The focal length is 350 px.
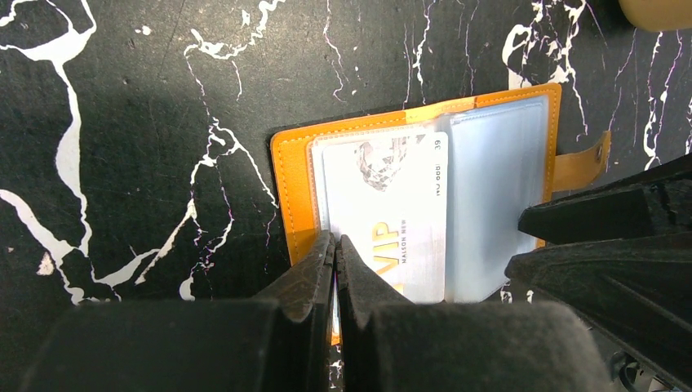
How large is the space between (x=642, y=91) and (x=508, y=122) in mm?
129

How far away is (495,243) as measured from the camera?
188 mm

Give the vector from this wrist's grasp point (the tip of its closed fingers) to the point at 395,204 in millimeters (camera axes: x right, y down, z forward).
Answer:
(27, -15, 6)

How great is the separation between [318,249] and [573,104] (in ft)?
0.584

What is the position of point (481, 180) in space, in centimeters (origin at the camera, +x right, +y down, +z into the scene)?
(6.9, -0.9, 17.3)

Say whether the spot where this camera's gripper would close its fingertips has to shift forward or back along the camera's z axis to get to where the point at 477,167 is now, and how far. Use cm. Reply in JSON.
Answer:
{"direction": "forward", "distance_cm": 2.1}

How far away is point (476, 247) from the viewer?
182 millimetres

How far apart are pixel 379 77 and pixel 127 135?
0.097 meters

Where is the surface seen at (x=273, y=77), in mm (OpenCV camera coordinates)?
(-24, -45, 130)

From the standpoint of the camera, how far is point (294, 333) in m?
0.044

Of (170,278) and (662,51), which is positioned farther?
(662,51)

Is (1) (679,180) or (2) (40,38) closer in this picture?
(2) (40,38)

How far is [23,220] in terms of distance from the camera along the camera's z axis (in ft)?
0.359

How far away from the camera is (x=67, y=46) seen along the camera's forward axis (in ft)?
0.339

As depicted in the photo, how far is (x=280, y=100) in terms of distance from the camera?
133 millimetres

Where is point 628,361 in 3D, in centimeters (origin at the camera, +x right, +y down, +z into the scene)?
(27.5, 15.4, 33.1)

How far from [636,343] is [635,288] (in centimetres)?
2.4

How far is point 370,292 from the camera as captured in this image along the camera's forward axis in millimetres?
84

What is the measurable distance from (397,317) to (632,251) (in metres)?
0.136

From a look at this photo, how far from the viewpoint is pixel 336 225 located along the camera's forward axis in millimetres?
149

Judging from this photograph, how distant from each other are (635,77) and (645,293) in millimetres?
160

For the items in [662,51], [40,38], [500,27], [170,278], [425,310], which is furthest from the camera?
[662,51]

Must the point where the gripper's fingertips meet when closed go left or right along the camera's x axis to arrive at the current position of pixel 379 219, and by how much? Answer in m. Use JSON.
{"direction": "right", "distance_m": 0.020}

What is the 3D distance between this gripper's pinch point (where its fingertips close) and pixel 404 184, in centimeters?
3.9

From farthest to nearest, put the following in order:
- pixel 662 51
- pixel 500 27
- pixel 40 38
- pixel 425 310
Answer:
pixel 662 51, pixel 500 27, pixel 40 38, pixel 425 310

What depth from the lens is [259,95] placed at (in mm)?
129

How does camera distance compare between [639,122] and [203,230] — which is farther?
[639,122]
